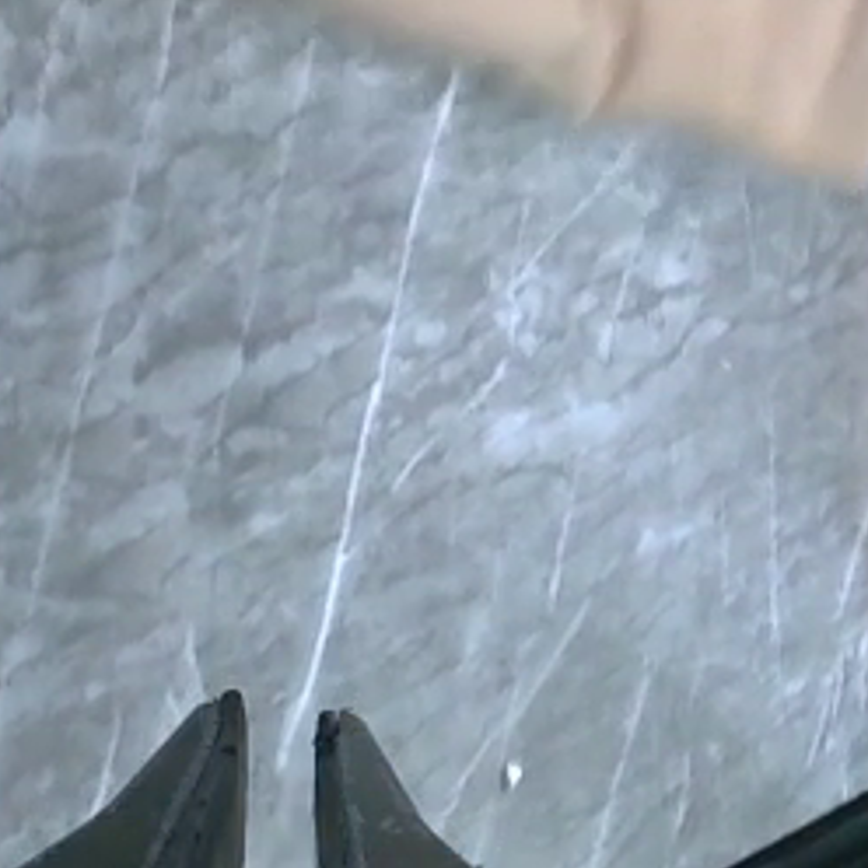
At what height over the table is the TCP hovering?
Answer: Approximately 15.4 centimetres.
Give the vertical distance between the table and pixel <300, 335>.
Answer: Approximately 0.0 centimetres.
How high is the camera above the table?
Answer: Approximately 27.0 centimetres.
